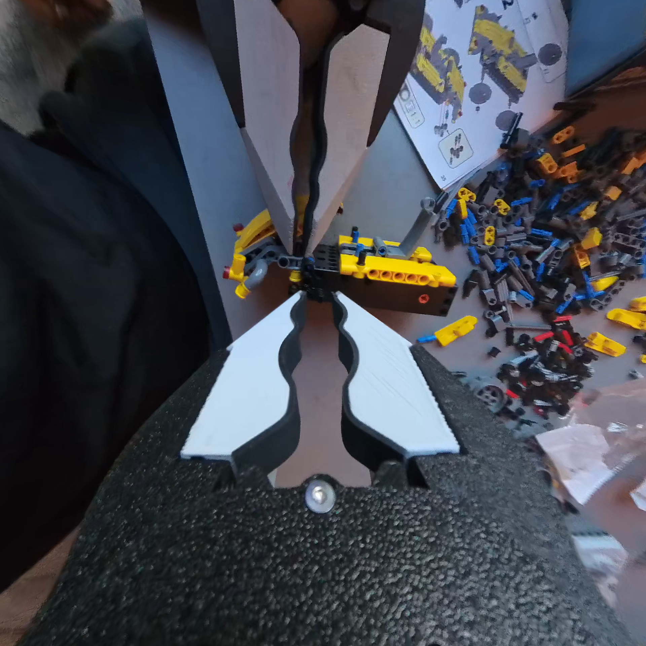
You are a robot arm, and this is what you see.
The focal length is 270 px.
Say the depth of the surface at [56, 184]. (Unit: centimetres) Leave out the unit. 21.2
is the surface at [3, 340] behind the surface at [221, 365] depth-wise Yes.
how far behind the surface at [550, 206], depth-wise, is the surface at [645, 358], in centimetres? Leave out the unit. 3.4
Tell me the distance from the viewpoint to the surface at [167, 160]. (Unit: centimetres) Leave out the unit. 29.3
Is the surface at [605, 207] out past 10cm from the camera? Yes.
